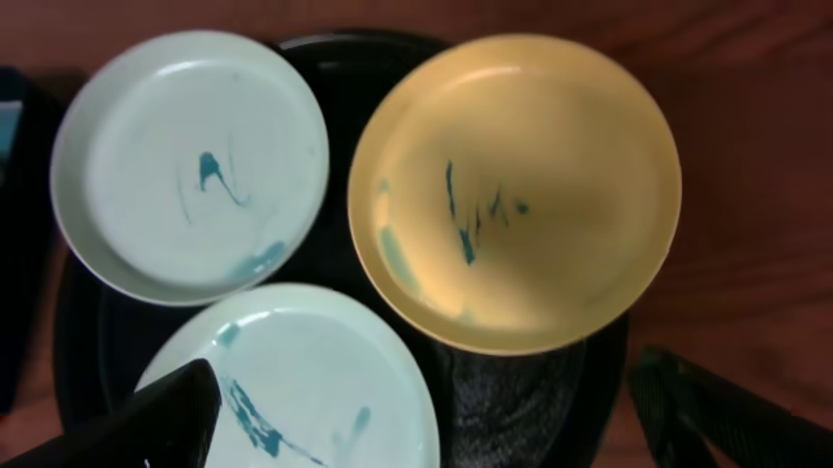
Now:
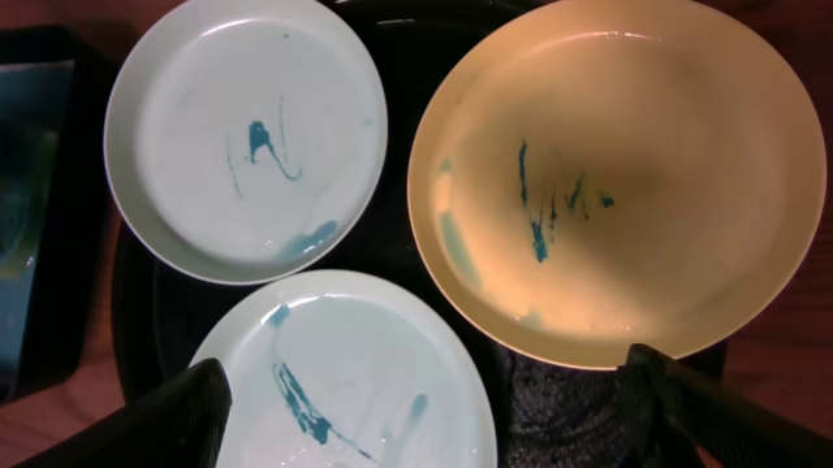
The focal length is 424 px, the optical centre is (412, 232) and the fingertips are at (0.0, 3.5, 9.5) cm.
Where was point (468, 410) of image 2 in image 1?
[413, 409]
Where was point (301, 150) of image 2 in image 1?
[249, 178]
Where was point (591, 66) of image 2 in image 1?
[501, 97]
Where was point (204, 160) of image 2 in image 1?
[155, 190]
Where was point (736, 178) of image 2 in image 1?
[621, 184]
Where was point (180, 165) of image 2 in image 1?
[130, 195]
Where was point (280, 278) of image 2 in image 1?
[229, 296]
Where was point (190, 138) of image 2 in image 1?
[141, 170]
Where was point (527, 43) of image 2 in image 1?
[447, 77]
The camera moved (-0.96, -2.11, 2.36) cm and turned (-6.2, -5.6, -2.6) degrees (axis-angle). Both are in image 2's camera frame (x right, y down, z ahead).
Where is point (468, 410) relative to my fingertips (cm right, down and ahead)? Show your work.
Same point in image 1: (413, 409)
Lens distortion: small
With the camera's turn undone = (413, 409) rotated by (6.2, 5.6, 2.6) degrees = (447, 359)
Shift in y = 359 - 410 = -51 px
Pixels from centre = 359 - 232 = 127 px
Depth = (focal length · move down - pixels from centre · move ahead) / shift = (424 · (-2.11) - 127 · 2.36) / (-51) = (-894.64 - 299.72) / (-51) = -1194.36 / (-51) = 23.4 cm
Right of the camera = (x - centre x) · depth / focal length = (468 - 412) · 23.4 / 424 = 3.1 cm
Down from the camera = (y - centre y) · depth / focal length = (410 - 232) · 23.4 / 424 = 9.8 cm
From the fingertips = (right, down, depth) - fingertips = (3.1, 9.8, 23.4) - (0.0, 3.5, 9.5) = (3.1, 6.3, 13.9) cm
Is that point where the fingertips would close? no
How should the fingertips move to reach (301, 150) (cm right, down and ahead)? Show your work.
Same point in image 1: (249, 178)
Lens distortion: small
With the camera's turn undone = (249, 178) rotated by (6.2, 5.6, 2.6) degrees = (296, 127)
Shift in y = 127 - 150 = -23 px
Pixels from centre = 127 - 232 = -105 px
Depth = (focal length · move down - pixels from centre · move ahead) / shift = (424 · (-2.11) - (-105) · 2.36) / (-23) = (-894.64 - (-247.8)) / (-23) = -646.84 / (-23) = 28.1 cm
Right of the camera = (x - centre x) · depth / focal length = (301 - 412) · 28.1 / 424 = -7.4 cm
Down from the camera = (y - centre y) · depth / focal length = (150 - 232) · 28.1 / 424 = -5.4 cm
From the fingertips = (right, down, depth) - fingertips = (-7.4, -5.4, 28.1) - (0.0, 3.5, 9.5) = (-7.4, -8.9, 18.6) cm
Is that point where the fingertips would close? no
